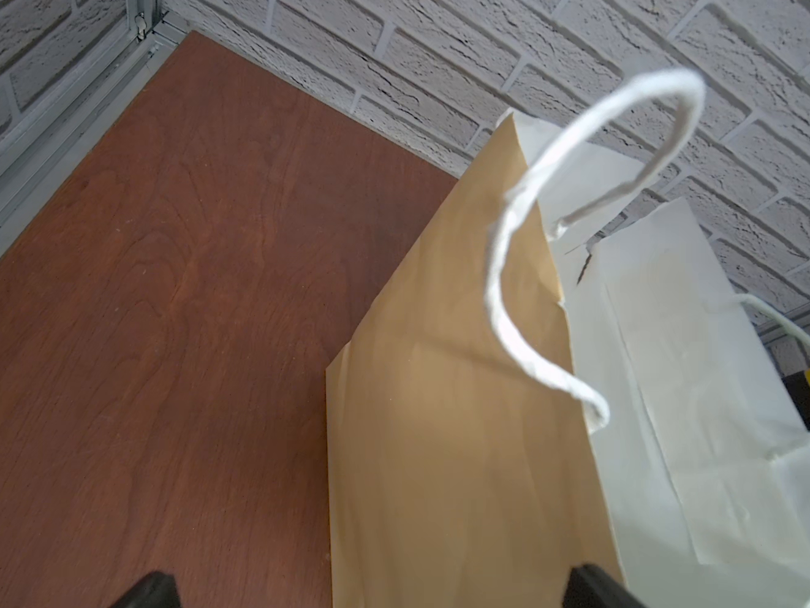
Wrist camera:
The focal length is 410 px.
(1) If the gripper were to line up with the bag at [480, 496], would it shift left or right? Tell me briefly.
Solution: Compared with the jaws, the bag at [480, 496] is off to the right.
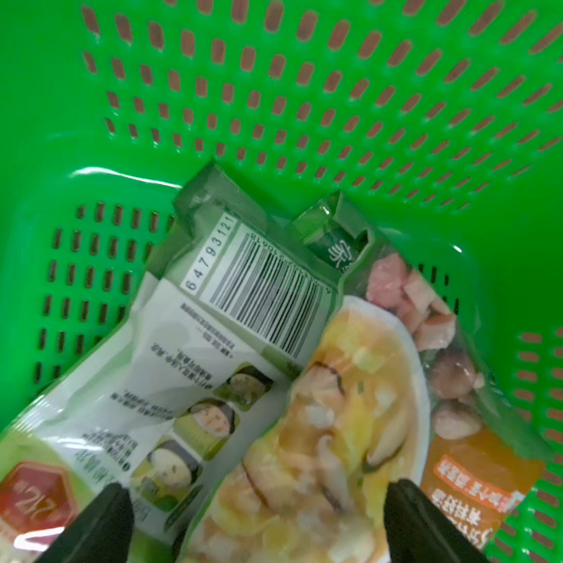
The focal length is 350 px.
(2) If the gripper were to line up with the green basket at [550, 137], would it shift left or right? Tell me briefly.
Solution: Compared with the jaws, the green basket at [550, 137] is off to the right.
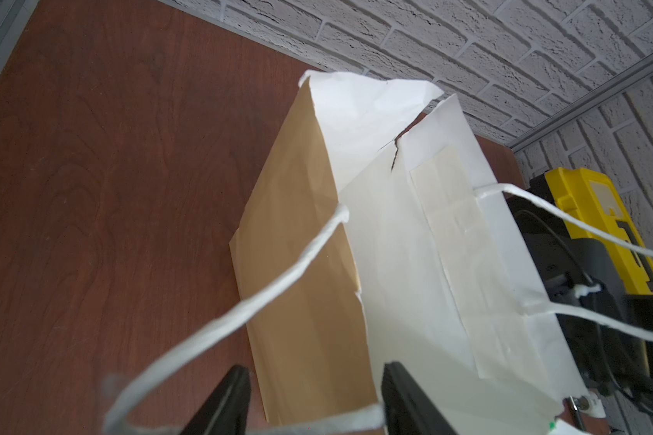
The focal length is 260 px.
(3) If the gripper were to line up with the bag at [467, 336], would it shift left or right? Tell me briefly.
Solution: Compared with the jaws, the bag at [467, 336] is off to the right.
